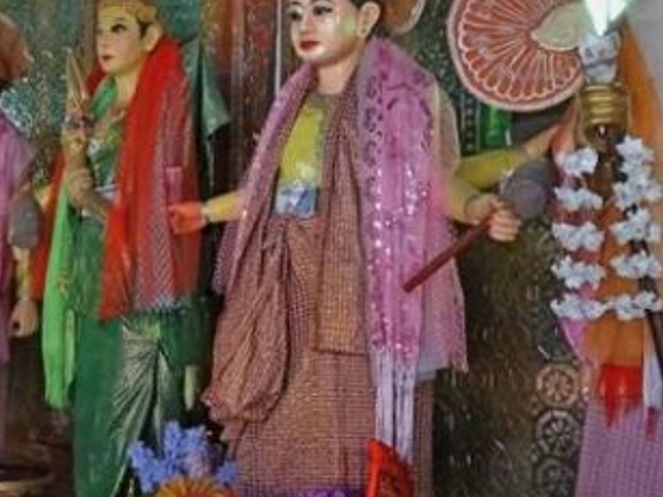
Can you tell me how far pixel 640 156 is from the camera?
6.35 feet

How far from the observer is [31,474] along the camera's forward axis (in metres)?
2.80

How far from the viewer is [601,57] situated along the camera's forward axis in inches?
76.4

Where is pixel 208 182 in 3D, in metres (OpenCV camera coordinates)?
(-0.33, -0.18, 2.96)

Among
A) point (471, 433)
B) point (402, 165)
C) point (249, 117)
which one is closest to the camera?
point (402, 165)

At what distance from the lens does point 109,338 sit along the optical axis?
281cm

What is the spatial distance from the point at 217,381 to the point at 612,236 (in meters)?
0.89

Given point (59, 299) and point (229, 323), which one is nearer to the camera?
point (229, 323)

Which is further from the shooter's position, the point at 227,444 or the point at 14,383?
the point at 14,383

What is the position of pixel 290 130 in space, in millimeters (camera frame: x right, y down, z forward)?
(-92, -263, 2467)

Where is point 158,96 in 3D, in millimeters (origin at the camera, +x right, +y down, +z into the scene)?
(-434, -382, 2751)

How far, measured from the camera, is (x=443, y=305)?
7.58 feet

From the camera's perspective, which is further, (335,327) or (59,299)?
(59,299)

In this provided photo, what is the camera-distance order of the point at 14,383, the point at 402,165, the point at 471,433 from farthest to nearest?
1. the point at 14,383
2. the point at 471,433
3. the point at 402,165

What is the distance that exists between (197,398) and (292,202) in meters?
0.66

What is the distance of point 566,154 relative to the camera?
2.04 metres

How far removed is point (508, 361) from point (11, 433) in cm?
205

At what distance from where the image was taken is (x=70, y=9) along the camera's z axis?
3.87 meters

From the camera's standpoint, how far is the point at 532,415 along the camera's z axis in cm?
264

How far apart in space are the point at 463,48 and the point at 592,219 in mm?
494

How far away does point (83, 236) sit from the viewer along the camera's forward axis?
2.85 metres

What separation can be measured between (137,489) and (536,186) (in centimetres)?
136

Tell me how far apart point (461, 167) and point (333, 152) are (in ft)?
0.90
